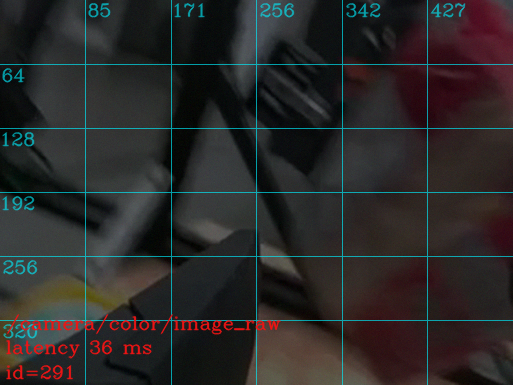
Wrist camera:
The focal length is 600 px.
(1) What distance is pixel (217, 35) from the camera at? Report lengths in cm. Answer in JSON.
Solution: {"value_cm": 65.0}
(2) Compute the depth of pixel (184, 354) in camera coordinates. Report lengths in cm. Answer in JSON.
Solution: {"value_cm": 7.0}
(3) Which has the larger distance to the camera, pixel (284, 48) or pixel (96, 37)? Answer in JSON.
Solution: {"value": "pixel (96, 37)"}
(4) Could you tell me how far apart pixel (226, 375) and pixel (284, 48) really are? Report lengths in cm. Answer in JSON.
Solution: {"value_cm": 29.8}
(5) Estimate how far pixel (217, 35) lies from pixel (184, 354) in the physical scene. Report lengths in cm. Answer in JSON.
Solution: {"value_cm": 61.2}
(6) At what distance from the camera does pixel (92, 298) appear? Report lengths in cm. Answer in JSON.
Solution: {"value_cm": 47.8}
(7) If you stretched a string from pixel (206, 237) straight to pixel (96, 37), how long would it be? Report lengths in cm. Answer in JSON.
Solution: {"value_cm": 484.0}
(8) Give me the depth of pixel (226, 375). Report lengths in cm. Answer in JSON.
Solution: {"value_cm": 8.7}
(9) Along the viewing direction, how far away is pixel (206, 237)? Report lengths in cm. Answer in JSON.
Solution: {"value_cm": 79.5}
